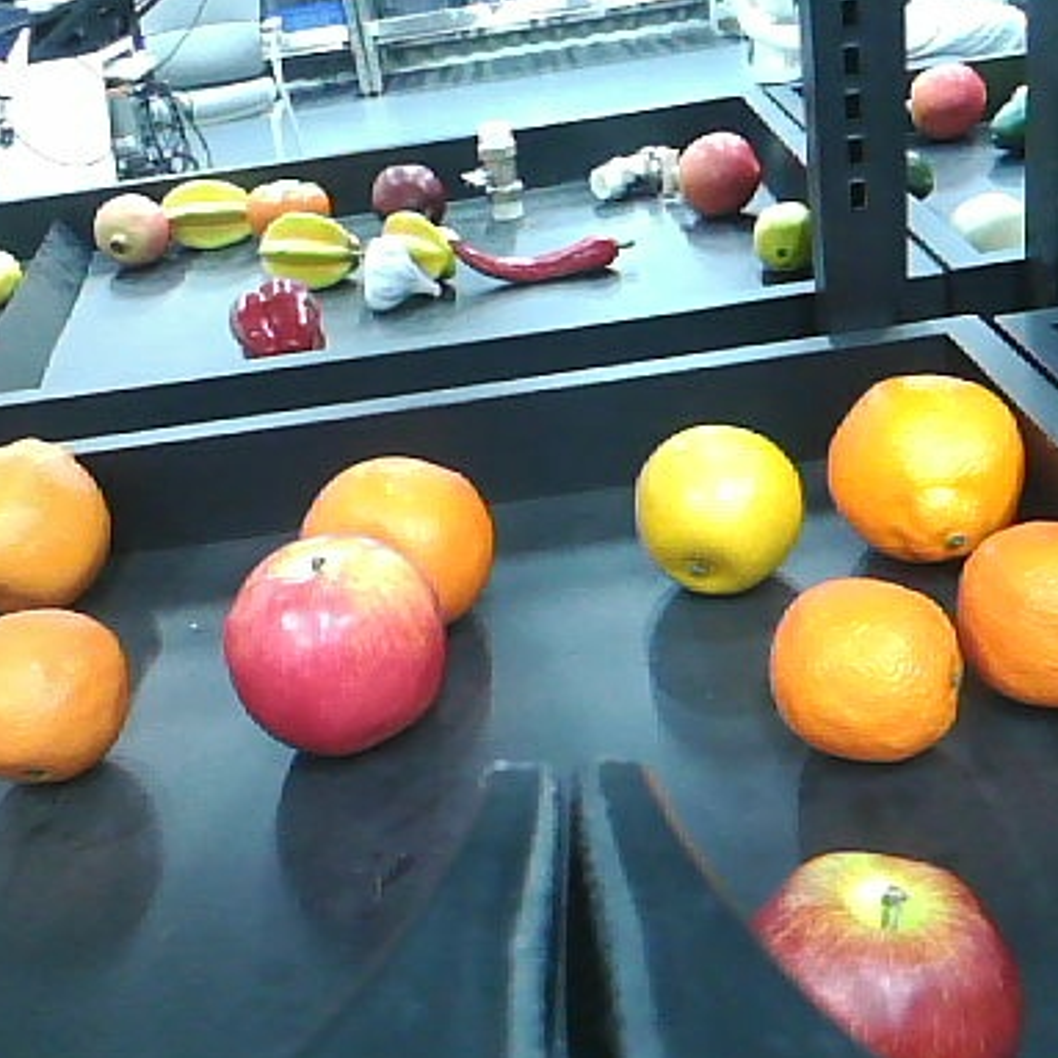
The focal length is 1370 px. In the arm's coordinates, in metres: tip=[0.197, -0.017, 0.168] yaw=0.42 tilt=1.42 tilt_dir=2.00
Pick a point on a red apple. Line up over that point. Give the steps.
Red apple: pixel (888, 940)
Where the gripper would land: below the image
Gap right in the image ≈ 0.073 m
Gap up in the image ≈ 0.172 m
Image right, in the arm's axes = (cos(yaw), sin(yaw)) = (cos(0.42), sin(0.42)) = (0.913, 0.408)
Image up, in the arm's axes = (-sin(yaw), cos(yaw)) = (-0.408, 0.913)
Move = gap right * image right + gap up * image up = 0.073 * (0.913, 0.408) + 0.172 * (-0.408, 0.913) = (-0.004, 0.187) m
Goal = tip + move = (0.197, -0.017) + (-0.004, 0.187) = (0.193, 0.170) m
Distance to move = sqrt((-0.004)^2 + 0.187^2) = 0.187 m
Lined up before moving (within 0.02 m)? 0.187 >= 0.02, so no
